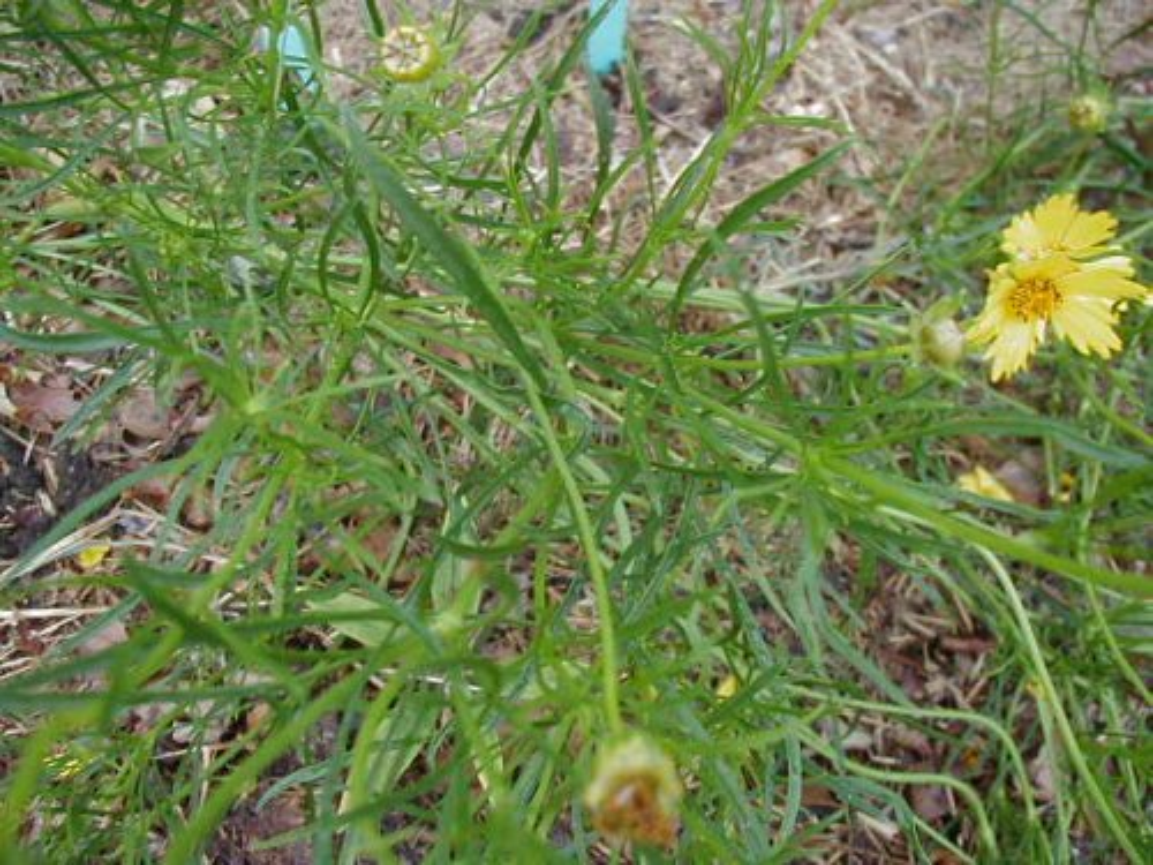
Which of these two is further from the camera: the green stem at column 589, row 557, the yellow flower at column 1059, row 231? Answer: That would be the yellow flower.
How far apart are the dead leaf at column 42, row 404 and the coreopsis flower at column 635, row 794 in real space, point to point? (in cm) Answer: It's about 40.1cm.
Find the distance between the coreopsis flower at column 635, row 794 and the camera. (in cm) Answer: Roughly 45.7cm from the viewpoint.
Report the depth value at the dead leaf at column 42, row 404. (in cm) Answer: It's roughly 75.7cm from the lens.
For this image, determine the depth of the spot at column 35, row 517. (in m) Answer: Its depth is about 0.738m.
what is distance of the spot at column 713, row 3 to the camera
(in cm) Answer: The camera is 93.0cm from the spot at column 713, row 3.
